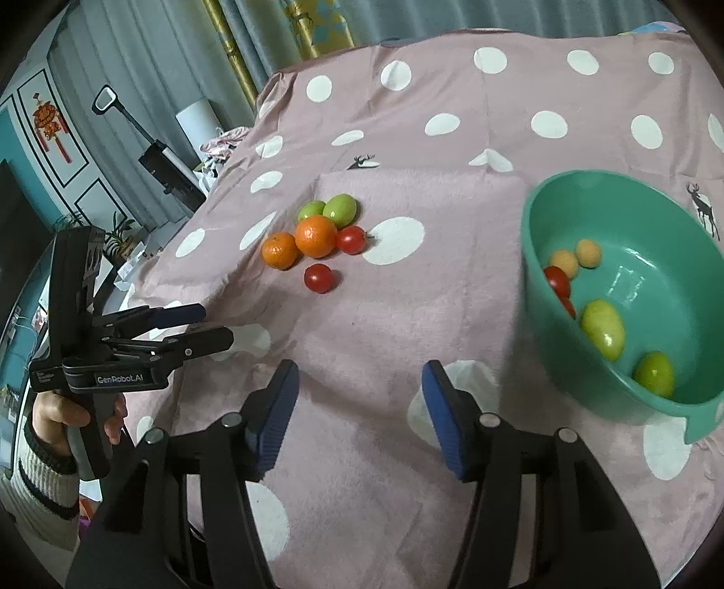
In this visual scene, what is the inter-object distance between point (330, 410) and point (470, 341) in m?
0.10

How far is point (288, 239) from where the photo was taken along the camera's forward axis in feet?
0.96

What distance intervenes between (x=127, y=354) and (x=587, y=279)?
1.129ft

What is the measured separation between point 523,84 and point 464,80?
117mm

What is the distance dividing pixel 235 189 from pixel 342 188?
0.989ft

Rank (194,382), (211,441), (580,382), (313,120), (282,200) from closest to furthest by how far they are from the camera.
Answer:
(211,441) < (580,382) < (194,382) < (282,200) < (313,120)

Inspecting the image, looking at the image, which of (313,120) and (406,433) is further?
(313,120)

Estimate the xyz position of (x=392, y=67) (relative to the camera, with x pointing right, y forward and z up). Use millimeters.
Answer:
(60, 431, 473)

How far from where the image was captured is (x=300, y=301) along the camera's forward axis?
0.27m

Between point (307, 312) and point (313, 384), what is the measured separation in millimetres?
82

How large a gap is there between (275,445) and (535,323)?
154mm

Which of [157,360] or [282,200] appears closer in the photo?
[157,360]

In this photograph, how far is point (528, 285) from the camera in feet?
0.49

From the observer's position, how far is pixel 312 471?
5.98 inches

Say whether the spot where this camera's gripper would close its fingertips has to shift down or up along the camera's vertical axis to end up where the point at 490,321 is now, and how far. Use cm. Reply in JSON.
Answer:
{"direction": "up", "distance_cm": 1.9}

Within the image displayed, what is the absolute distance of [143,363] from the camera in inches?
4.54

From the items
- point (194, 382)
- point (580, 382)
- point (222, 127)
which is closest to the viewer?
point (580, 382)

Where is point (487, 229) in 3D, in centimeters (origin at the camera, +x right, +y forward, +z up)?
(11.0, 22.6, 5.9)

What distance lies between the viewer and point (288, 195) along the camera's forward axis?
1.268 feet

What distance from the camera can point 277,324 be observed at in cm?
25.9

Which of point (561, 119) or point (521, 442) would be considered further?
point (561, 119)

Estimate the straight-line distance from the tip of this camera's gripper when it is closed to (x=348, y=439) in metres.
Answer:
0.05

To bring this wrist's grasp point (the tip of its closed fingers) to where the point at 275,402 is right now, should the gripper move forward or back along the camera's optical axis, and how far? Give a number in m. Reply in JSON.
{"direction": "back", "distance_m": 0.047}

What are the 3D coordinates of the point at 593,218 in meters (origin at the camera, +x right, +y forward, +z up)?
(0.208, 0.180, 0.070)

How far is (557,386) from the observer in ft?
0.47

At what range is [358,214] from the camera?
1.082 ft

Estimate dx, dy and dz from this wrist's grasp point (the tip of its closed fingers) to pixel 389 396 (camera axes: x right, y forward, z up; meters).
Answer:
(0.017, 0.051, -0.032)
